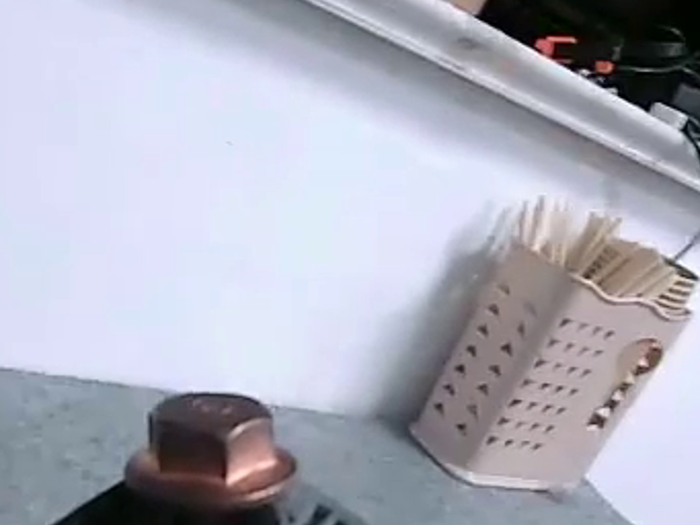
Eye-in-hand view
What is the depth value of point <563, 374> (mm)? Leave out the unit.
686
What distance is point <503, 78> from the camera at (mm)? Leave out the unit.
603
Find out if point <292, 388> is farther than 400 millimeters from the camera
Yep
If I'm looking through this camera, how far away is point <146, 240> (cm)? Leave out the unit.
51.1
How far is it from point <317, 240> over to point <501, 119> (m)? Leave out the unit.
0.151
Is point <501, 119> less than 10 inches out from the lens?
Nope
